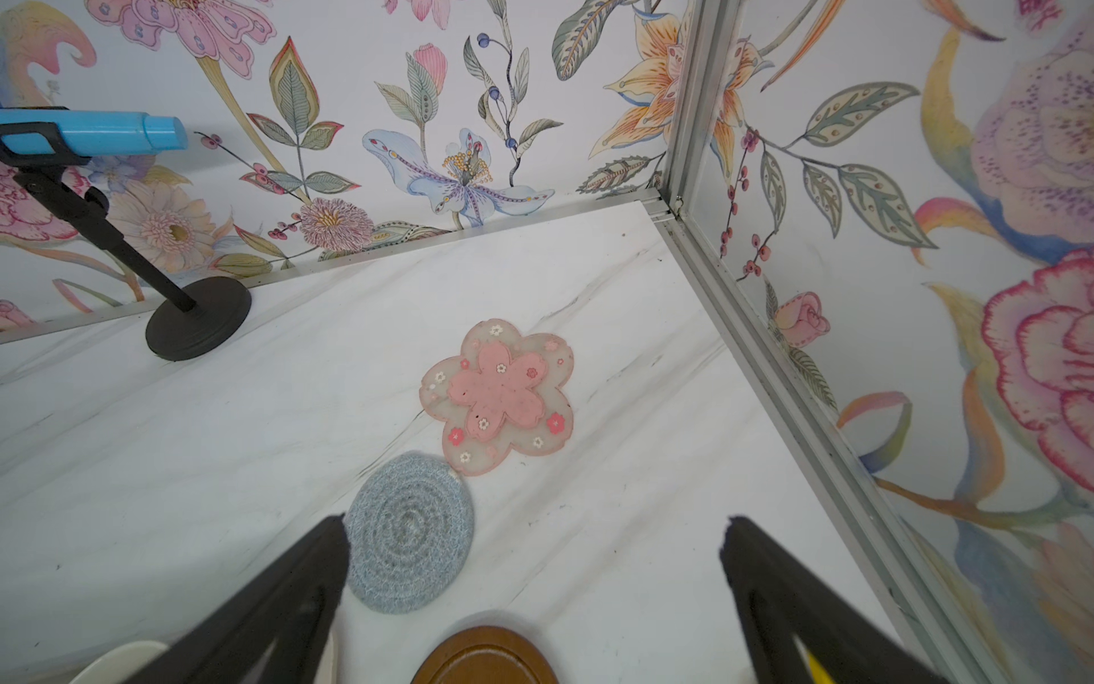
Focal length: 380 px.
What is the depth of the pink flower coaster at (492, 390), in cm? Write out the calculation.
Real size ~ 14.2 cm
Opposite edges: (428, 413), (572, 371)
Size in pixels = sqrt((572 - 428)**2 + (413 - 371)**2) = 150 px
Depth = focal length * real size / size in pixels = 380 * 14.2 / 150 = 36.0 cm
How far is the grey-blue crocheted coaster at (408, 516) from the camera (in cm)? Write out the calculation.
Real size ~ 10.5 cm
Opposite edges: (361, 489), (452, 580)
Size in pixels = sqrt((452 - 361)**2 + (580 - 489)**2) = 129 px
Depth = focal length * real size / size in pixels = 380 * 10.5 / 129 = 30.9 cm
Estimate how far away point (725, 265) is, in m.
0.497
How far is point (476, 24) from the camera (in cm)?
37.9
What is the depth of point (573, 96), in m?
0.447
